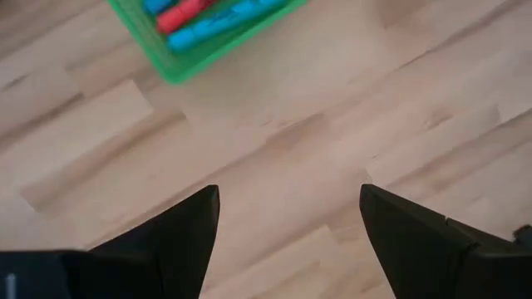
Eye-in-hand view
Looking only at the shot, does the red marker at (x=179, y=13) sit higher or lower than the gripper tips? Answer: Higher.
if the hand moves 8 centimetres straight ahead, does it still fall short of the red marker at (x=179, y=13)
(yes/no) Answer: Yes.
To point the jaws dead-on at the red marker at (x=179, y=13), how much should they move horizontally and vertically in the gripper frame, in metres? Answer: 0.094 metres to the left, 0.092 metres up.
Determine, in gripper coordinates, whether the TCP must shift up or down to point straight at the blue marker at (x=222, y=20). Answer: Up.
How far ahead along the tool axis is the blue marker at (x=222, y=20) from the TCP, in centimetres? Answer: Approximately 19.2 centimetres.
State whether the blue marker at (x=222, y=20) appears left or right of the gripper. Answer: Left.
